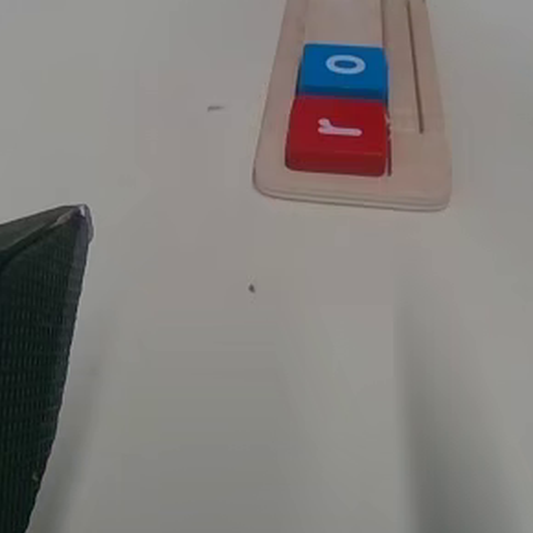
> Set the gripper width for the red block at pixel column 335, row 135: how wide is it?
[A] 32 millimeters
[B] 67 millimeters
A
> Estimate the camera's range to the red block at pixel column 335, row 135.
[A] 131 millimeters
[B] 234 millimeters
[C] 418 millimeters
B
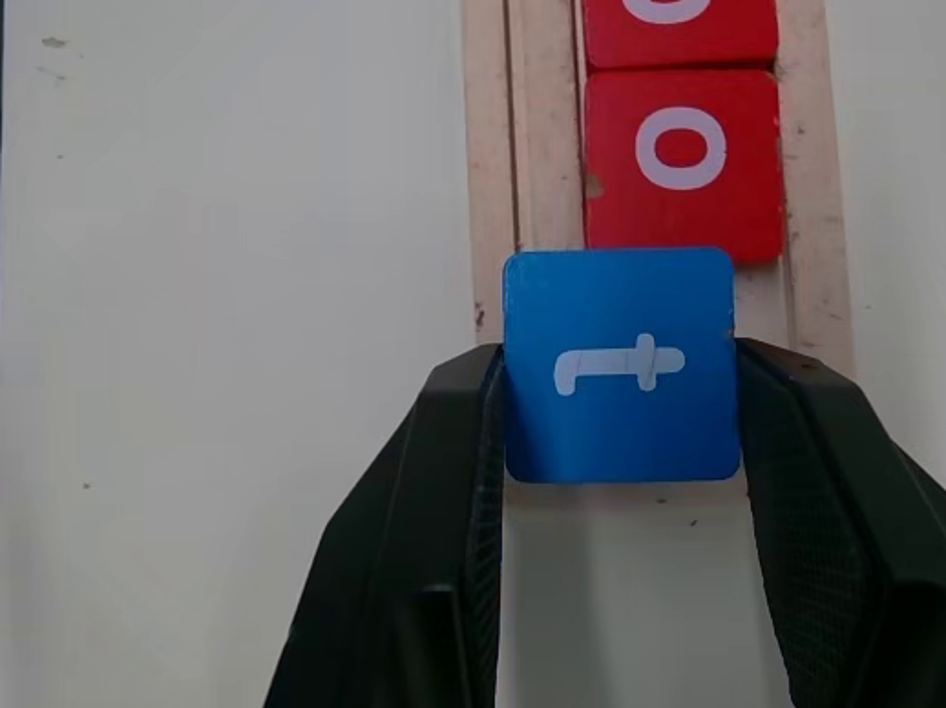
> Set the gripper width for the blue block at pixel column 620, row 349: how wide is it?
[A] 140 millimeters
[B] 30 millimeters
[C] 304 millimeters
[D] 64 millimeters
B
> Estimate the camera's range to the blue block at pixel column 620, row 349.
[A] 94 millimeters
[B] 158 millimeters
A
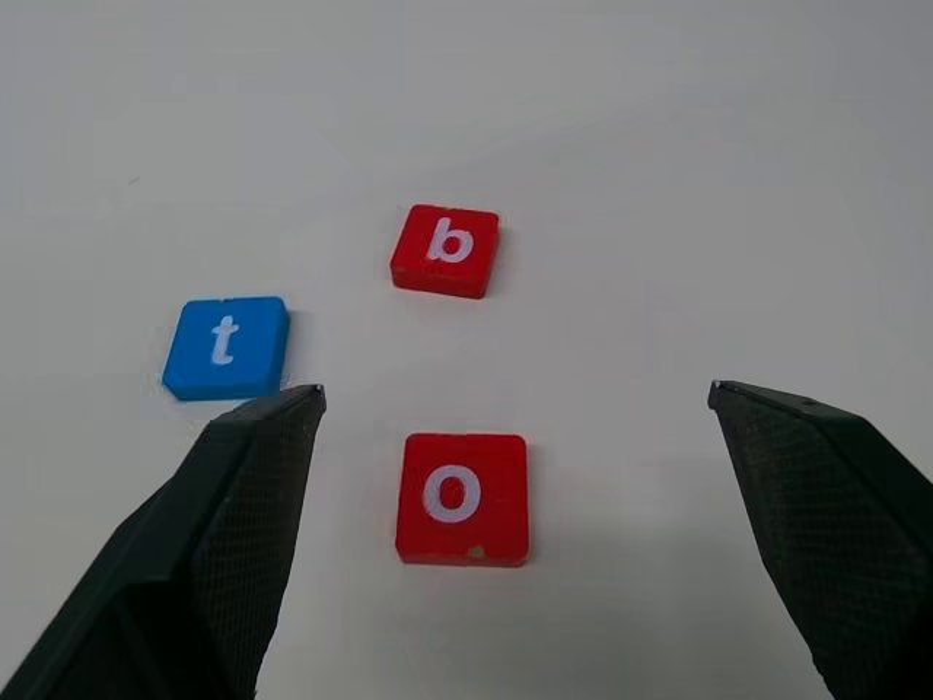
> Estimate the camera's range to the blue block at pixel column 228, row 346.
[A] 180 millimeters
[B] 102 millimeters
A
